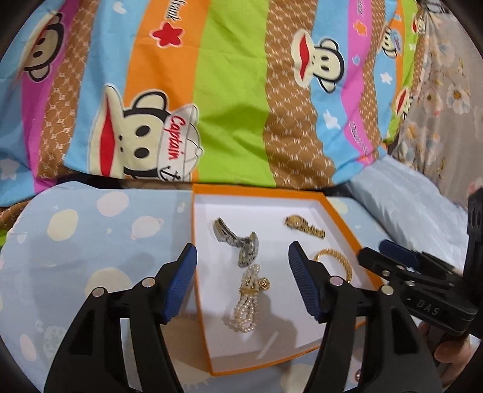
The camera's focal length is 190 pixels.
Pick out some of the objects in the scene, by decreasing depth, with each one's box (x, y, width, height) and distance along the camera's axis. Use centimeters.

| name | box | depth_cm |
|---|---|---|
| gold bangle | [315, 248, 38, 35] | 21.9 |
| white pearl bracelet | [232, 264, 38, 69] | 13.8 |

